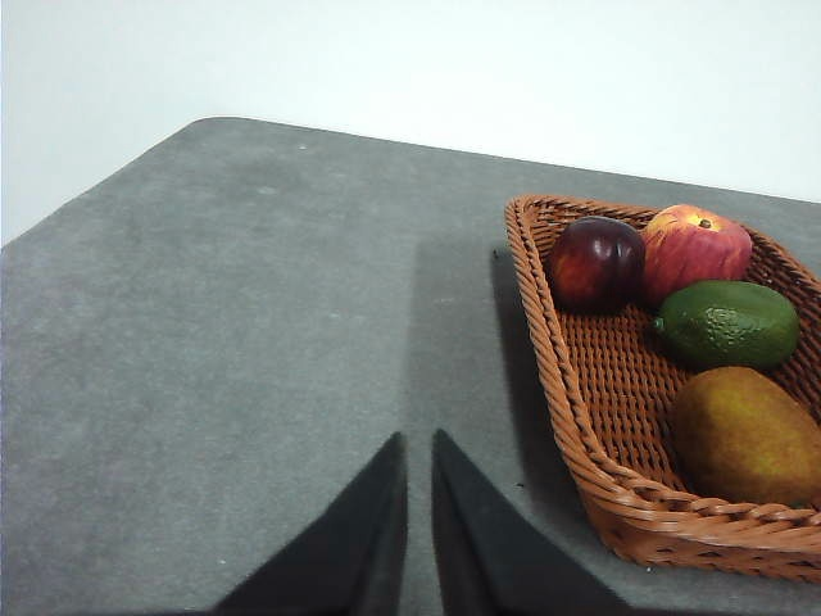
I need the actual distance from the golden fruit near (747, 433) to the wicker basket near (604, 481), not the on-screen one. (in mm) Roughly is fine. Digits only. 90
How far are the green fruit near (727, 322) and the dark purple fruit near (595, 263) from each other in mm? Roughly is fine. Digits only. 81
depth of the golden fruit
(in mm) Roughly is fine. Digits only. 248
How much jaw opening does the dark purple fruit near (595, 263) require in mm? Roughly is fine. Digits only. 59
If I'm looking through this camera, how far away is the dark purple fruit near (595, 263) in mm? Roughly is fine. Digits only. 363
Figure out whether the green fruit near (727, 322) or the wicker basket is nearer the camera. wicker basket
